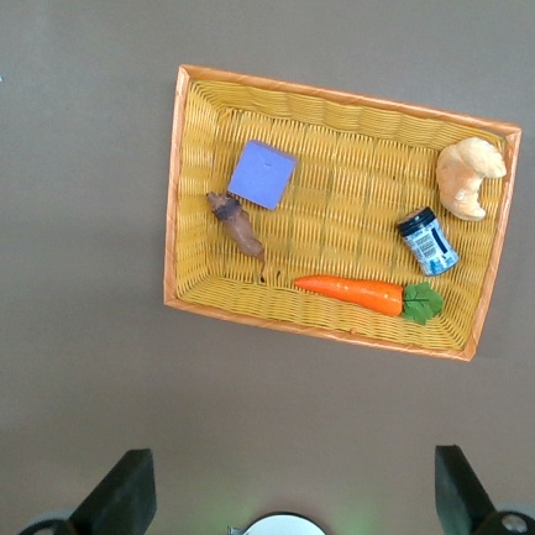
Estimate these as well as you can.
Q: To put the orange carrot dead centre, is aiming the camera a bit more to the right the correct fix?
[A] no [B] yes
A: [B] yes
Q: To bring the orange carrot to the middle of the view, should the image content be dragged right or left?
[A] right [B] left
A: [B] left
Q: Comparing the purple cube located at (263,172) with the basket located at (367,151), is it an error to call the purple cube located at (263,172) the smaller one?
[A] yes [B] no
A: [B] no
